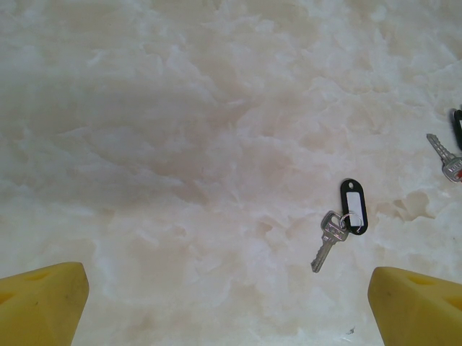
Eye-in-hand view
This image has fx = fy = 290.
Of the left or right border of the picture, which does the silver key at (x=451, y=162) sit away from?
Left

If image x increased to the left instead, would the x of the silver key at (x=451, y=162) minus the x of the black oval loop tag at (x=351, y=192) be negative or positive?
Negative

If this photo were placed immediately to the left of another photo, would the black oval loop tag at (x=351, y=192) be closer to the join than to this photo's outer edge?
Yes

